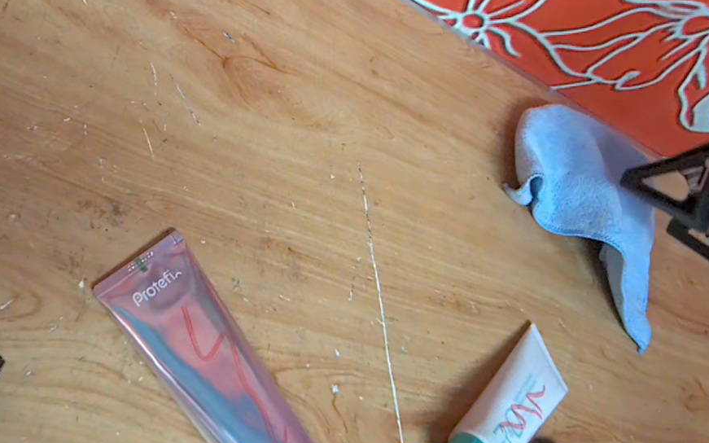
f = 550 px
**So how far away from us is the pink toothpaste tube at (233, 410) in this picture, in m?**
0.248 m

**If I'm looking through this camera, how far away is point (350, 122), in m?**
0.406 m

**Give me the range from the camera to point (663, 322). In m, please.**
0.620 m

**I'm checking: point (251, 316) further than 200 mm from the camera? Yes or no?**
yes

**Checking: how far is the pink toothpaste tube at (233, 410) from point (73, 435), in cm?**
6.9 cm

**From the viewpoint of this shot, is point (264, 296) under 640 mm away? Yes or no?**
yes

